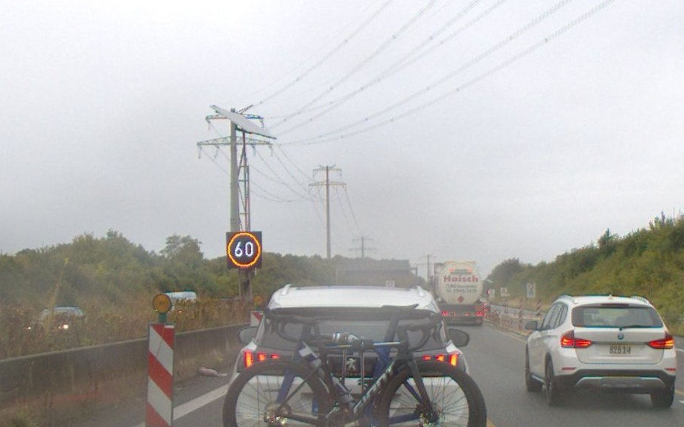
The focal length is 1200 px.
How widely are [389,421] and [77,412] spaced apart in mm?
7668

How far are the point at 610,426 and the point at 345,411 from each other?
7.63m

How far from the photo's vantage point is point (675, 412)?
1598cm

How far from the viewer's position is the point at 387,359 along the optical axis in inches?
302

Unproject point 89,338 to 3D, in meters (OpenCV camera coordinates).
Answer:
(-3.46, 1.65, 16.62)

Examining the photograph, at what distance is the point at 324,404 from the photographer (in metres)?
8.03

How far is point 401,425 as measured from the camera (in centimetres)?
791

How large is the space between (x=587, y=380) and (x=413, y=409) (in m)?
8.42

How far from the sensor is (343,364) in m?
7.97

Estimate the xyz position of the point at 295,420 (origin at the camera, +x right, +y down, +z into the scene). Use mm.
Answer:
(-289, 1236, 7470)

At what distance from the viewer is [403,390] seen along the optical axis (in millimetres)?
7724

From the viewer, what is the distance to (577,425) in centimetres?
1432

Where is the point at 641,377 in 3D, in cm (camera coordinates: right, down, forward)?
(396, 207, 1571)

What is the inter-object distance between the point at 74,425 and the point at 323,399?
669cm

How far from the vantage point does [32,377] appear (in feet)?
43.2

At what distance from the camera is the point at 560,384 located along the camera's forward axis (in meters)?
16.2
